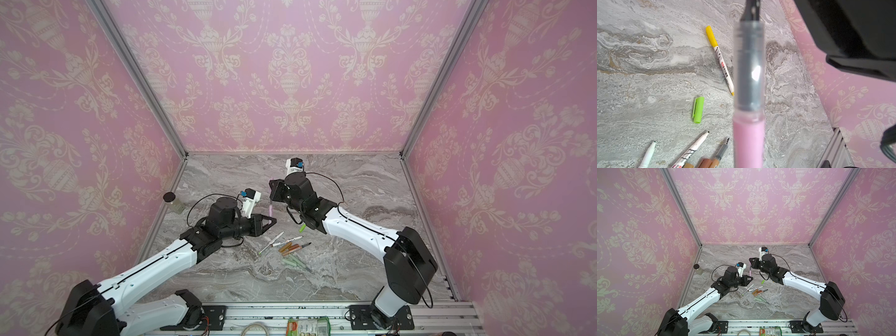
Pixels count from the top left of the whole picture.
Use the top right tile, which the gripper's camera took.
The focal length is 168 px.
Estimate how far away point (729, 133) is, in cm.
31.3
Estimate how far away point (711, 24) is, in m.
0.367
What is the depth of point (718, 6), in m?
0.402
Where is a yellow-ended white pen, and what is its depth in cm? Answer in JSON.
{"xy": [719, 59], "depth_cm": 33.9}
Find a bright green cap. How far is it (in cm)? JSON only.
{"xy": [698, 110], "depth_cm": 27.4}
